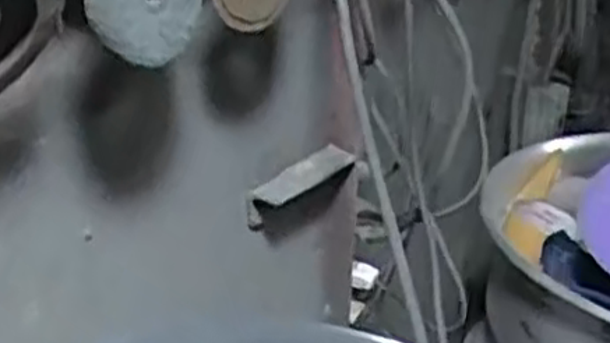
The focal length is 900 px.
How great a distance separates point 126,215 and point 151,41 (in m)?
0.165

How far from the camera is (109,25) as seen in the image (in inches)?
19.37

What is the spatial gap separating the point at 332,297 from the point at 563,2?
693 millimetres

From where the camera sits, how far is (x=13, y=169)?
556 mm

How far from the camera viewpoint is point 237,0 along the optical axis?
0.583 metres

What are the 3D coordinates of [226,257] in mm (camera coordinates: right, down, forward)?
(-63, 70, 743)

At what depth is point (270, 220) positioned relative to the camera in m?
0.767

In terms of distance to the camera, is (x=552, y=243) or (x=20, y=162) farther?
(x=552, y=243)

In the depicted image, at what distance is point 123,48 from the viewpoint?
504 mm

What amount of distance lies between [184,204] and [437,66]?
1.404 feet

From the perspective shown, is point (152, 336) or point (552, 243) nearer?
point (152, 336)

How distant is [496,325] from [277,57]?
0.375 metres

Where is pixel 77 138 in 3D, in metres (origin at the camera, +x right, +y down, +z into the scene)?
(-0.144, -0.021, 0.587)

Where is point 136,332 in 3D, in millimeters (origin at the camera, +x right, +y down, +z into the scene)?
(-118, 113, 651)

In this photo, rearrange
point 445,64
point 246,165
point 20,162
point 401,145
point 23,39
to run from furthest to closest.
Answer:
1. point 445,64
2. point 401,145
3. point 246,165
4. point 20,162
5. point 23,39

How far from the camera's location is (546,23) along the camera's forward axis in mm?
1307

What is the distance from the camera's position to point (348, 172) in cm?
80.5

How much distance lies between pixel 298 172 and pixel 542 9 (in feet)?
2.122

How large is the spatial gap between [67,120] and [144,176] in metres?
0.085

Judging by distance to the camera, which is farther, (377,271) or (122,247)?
(377,271)

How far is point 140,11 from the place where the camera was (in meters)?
0.506

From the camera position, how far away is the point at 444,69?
1.015 meters

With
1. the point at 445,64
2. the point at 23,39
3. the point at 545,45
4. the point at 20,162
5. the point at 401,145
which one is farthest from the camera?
the point at 545,45
